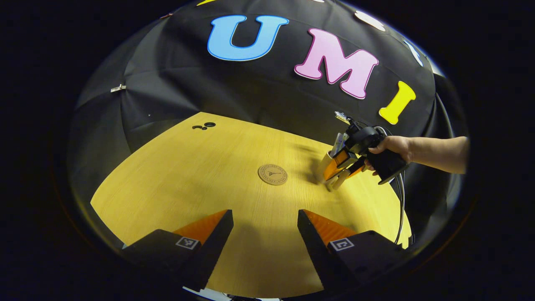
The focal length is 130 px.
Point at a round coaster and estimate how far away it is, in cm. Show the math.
Pixel: (273, 176)
Endpoints: (258, 174), (287, 174)
Apparent size = 287 - 258 = 29 px
Physical size ≈ 8.6 cm
Distance from the camera = focal length × physical size / apparent size = 130 × 8.6 / 29 = 38.6 cm
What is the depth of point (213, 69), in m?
0.44
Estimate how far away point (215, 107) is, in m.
0.59
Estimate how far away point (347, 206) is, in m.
0.32
